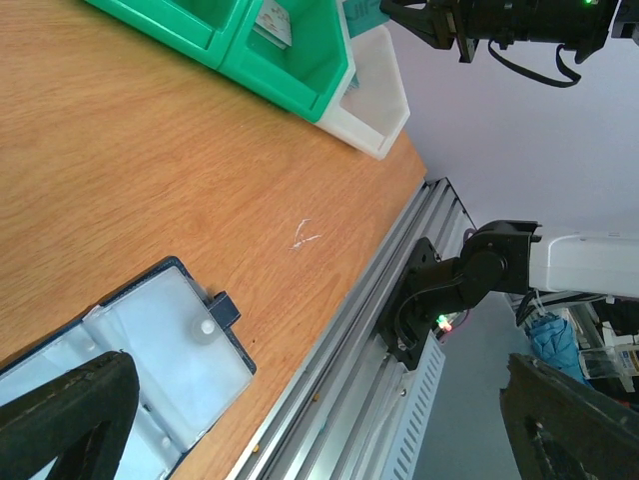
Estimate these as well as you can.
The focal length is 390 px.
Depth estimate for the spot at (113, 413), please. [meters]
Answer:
Roughly 0.084 m from the viewpoint.
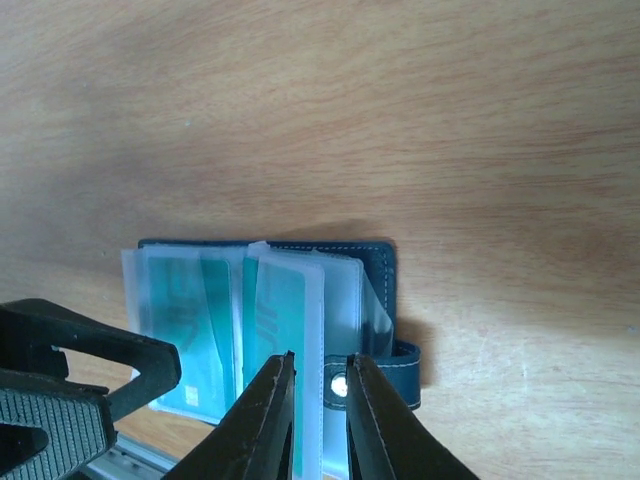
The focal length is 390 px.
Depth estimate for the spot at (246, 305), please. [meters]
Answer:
Roughly 0.188 m from the viewpoint.
